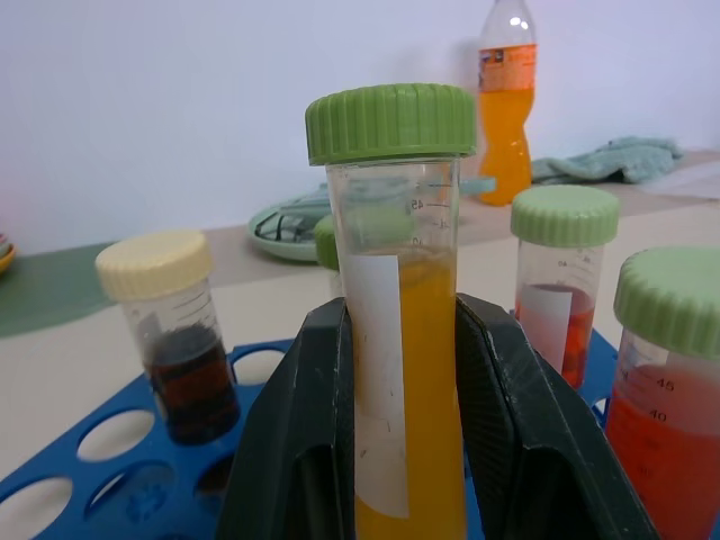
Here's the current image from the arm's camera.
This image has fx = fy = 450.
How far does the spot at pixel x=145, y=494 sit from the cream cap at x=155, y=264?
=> 8 cm.
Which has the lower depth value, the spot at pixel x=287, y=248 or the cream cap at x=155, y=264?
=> The cream cap at x=155, y=264.
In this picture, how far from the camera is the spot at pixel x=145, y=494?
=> 15 cm.
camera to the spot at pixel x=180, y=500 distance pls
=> 14 cm.
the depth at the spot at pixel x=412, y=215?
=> 8 cm.
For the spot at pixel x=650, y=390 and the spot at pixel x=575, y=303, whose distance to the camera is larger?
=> The spot at pixel x=575, y=303.
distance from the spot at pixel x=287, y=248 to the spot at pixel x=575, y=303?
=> 31 cm.
